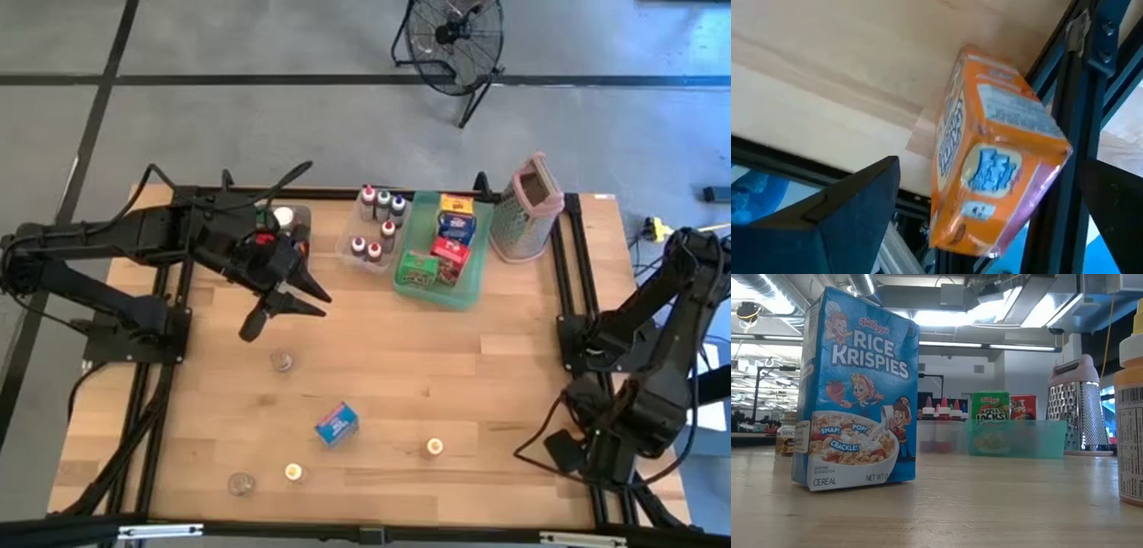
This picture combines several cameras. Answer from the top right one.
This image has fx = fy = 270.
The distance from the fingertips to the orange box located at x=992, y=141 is 1.5 centimeters.
